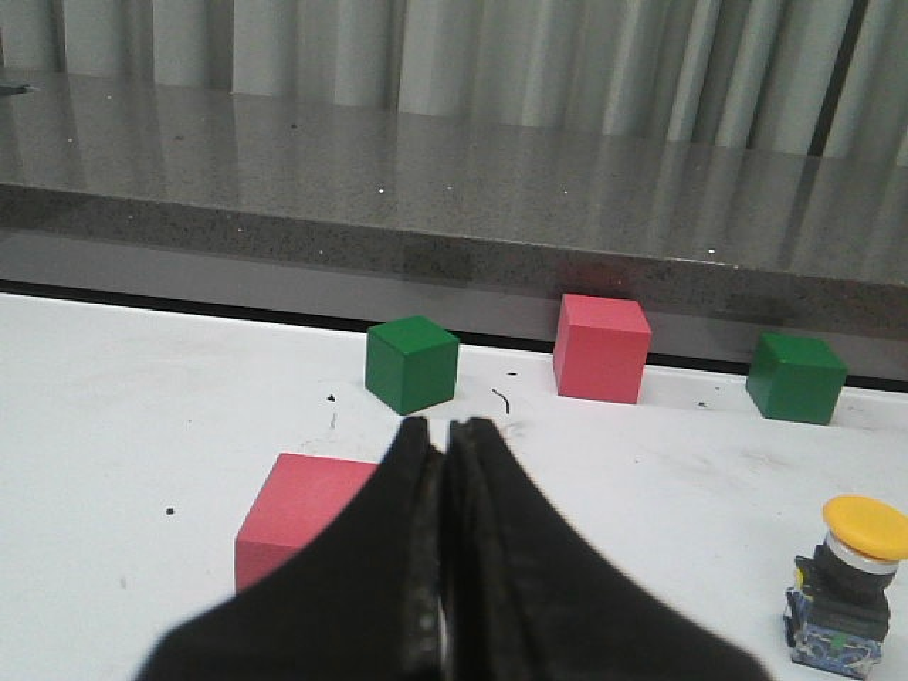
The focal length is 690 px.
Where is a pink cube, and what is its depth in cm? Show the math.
Location: (295, 515)
Opposite edges: (234, 568), (333, 457)
Apparent size = √((333 - 234)² + (568 - 457)²) = 149 px
Real size ≈ 6.3 cm
Depth = focal length × real size / apparent size = 690 × 6.3 / 149 = 29.2 cm
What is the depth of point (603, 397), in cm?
52.2
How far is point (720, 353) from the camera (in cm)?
58.3
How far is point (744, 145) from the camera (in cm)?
111.4
